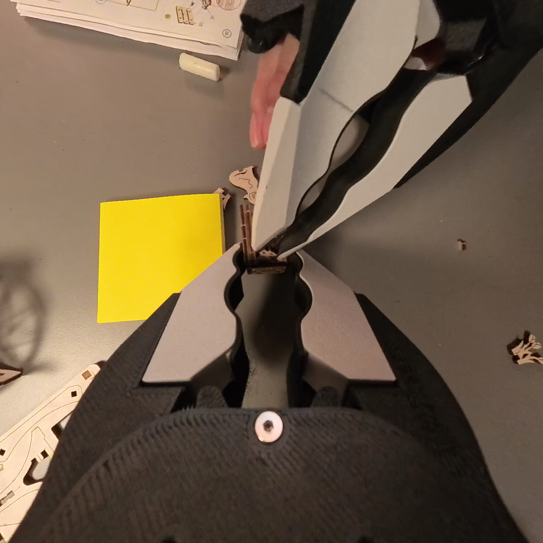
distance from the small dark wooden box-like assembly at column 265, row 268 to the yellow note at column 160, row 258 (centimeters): 6.8
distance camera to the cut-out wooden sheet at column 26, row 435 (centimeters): 13.1
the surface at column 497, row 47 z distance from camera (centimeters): 7.9
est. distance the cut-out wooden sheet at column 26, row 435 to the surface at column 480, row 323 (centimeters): 28.8
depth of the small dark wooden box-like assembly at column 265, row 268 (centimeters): 13.1
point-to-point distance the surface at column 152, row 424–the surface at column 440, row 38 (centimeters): 15.4
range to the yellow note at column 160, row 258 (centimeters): 14.3
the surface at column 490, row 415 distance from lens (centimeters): 14.5
